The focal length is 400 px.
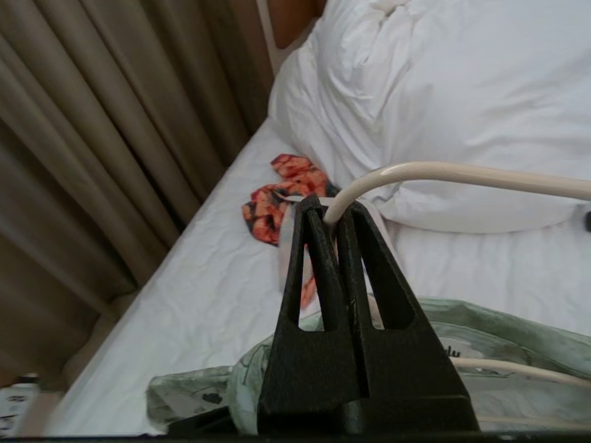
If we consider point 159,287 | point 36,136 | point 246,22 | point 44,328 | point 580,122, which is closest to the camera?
point 580,122

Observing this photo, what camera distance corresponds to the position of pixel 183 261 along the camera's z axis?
1.068 meters

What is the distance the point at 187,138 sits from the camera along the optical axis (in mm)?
1863

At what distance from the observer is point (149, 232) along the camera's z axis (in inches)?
69.75

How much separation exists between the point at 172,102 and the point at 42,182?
0.621 metres

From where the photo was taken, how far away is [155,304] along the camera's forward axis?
0.992 metres

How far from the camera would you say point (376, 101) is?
0.898 meters

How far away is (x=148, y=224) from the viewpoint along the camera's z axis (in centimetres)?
178.2

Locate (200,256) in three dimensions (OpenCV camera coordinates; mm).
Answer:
(-255, 93, 1068)

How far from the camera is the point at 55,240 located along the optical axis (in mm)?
1604

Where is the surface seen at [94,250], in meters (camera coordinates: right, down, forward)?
(-0.877, 0.124, 1.736)

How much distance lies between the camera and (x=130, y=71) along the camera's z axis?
5.243 ft

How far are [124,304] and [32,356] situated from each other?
0.390 m

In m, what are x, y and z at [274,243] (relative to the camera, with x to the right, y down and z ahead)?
(-0.054, 0.058, 1.033)

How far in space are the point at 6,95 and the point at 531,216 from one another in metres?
1.550

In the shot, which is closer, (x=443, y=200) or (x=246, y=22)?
(x=443, y=200)

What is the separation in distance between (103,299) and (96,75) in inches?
38.17

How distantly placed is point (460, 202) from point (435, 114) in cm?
19.3

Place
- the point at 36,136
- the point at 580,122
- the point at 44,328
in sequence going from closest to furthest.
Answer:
the point at 580,122, the point at 36,136, the point at 44,328

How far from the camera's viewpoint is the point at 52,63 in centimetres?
135.4

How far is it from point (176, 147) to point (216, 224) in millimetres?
812

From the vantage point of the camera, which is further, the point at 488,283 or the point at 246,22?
the point at 246,22
